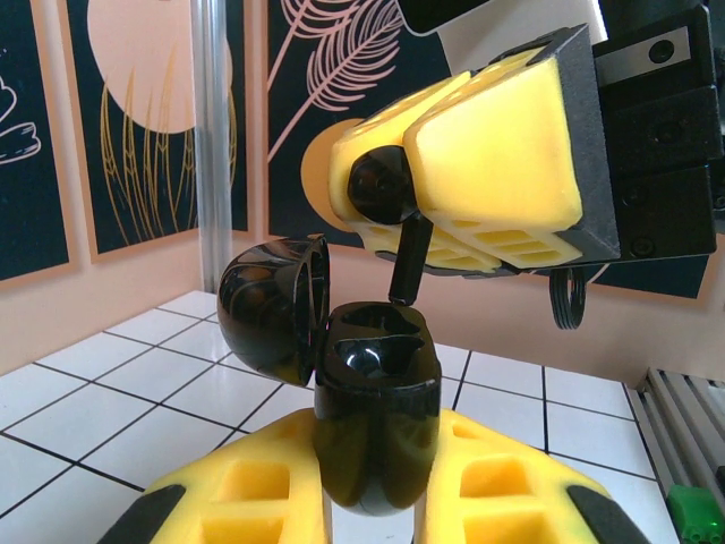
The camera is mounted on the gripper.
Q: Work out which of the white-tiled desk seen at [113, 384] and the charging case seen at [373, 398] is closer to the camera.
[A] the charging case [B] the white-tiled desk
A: A
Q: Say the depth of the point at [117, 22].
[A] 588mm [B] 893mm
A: A
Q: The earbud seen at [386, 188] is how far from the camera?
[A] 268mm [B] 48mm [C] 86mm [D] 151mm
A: C
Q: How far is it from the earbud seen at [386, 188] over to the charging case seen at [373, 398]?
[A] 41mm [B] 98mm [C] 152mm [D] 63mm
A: A
